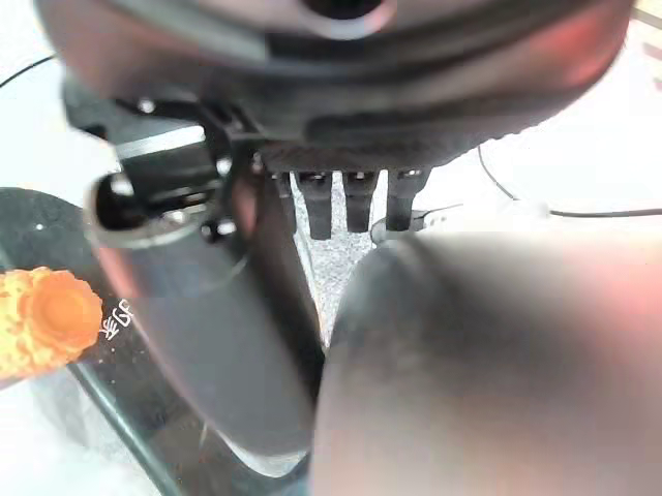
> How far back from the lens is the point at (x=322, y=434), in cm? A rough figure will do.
7
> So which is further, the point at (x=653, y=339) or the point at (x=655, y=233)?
point at (x=655, y=233)
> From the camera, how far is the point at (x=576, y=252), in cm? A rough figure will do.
9
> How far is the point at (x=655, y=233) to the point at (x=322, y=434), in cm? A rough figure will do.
12
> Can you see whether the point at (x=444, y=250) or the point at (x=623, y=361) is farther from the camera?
point at (x=444, y=250)
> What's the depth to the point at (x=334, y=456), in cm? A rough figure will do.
6
